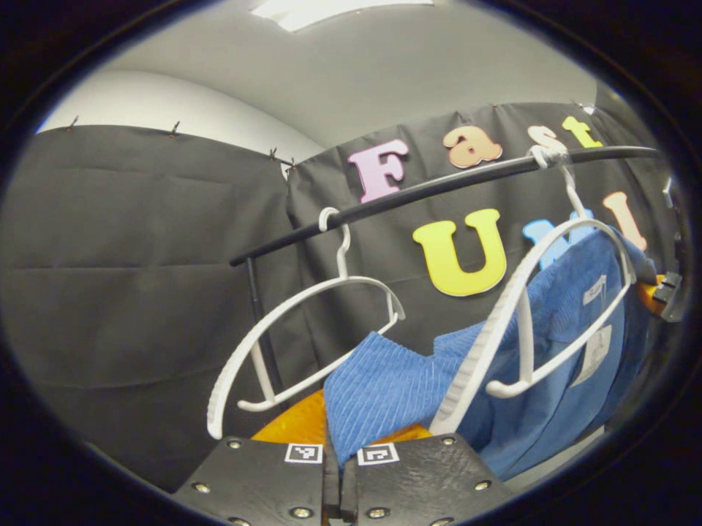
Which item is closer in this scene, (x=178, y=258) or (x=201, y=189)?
(x=178, y=258)

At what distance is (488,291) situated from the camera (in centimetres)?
71.3

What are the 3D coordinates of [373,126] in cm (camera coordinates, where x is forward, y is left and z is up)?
(247.2, -30.1, 194.7)

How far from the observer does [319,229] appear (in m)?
0.280

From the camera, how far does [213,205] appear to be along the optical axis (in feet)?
2.813

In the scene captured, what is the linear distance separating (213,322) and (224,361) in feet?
0.550

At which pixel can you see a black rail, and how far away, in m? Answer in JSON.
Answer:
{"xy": [444, 186], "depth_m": 0.216}

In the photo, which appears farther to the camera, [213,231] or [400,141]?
[400,141]

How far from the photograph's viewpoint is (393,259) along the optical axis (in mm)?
905

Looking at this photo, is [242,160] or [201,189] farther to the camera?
[242,160]

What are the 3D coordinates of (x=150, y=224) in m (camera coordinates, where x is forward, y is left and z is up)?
(0.603, 0.723, 0.163)

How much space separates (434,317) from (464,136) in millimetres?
924

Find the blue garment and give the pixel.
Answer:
[553,326]

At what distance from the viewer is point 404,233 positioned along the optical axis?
0.912 metres

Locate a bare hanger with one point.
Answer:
[305, 343]

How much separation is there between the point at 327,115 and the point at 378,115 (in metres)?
0.608

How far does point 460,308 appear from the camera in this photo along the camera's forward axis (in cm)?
73.6

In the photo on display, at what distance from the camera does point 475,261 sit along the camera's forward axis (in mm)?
766

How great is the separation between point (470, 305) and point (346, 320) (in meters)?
0.478

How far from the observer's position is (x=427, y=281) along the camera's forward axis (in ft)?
2.708
